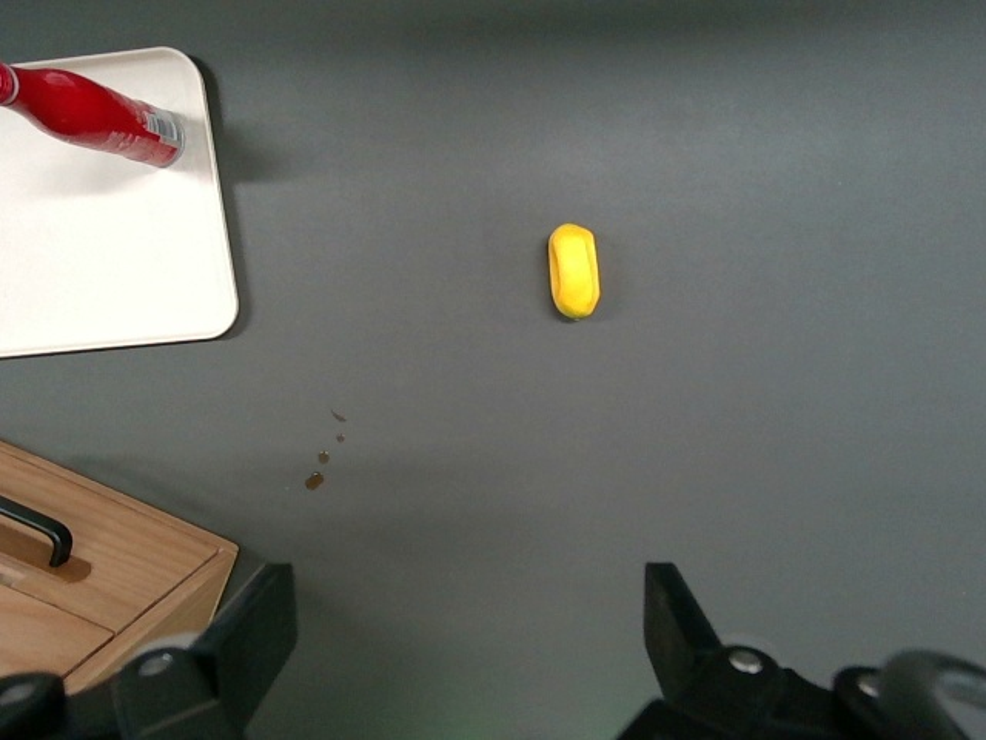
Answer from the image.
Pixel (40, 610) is 0.174 meters above the table.
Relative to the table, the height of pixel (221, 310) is 0.000 meters.
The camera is 0.565 meters above the table.
